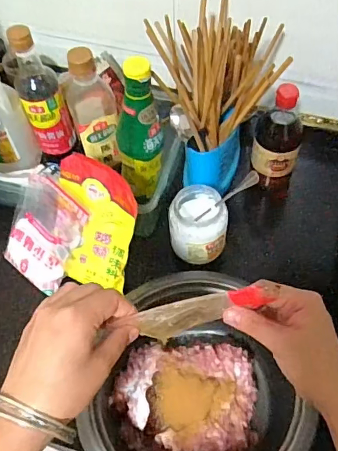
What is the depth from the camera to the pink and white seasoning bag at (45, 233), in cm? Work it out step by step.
Opposite edges: (43, 171), (49, 295)
True size across the view: about 17.7 cm
Apparent size = sqrt((49 - 43)^2 + (295 - 171)^2) = 124 px
Focal length: about 450 px
Distance = focal length * true size / apparent size = 450 * 17.7 / 124 = 64.2 cm
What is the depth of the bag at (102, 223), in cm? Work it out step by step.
Opposite edges: (95, 159), (105, 287)
True size across the view: about 17.5 cm
Apparent size = sqrt((105 - 95)^2 + (287 - 159)^2) = 128 px
Distance = focal length * true size / apparent size = 450 * 17.5 / 128 = 61.5 cm
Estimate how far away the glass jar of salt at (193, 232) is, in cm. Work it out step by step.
Opposite edges: (199, 184), (199, 265)
True size across the view: about 11.6 cm
Apparent size = 265 - 184 = 81 px
Distance = focal length * true size / apparent size = 450 * 11.6 / 81 = 64.4 cm
